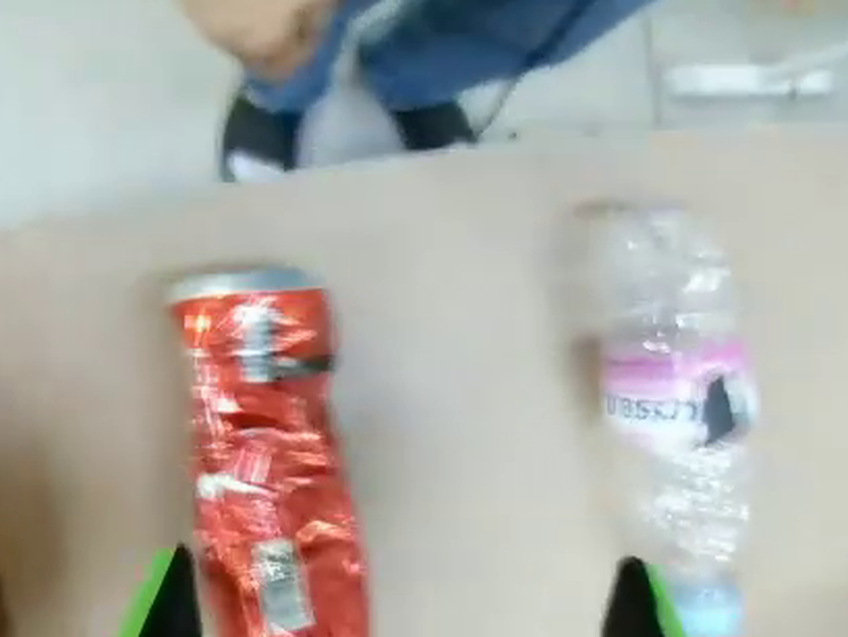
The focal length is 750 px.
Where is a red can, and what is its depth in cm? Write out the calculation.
Position in the image: (274, 511)
Opposite edges: (195, 490), (341, 470)
Size in pixels = √((341 − 195)² + (490 − 470)²) = 147 px
Actual size ≈ 4.5 cm
Depth = focal length × actual size / size in pixels = 750 × 4.5 / 147 = 23.0 cm
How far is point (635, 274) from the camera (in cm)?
26.3
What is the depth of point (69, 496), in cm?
25.0
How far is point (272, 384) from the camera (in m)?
0.215
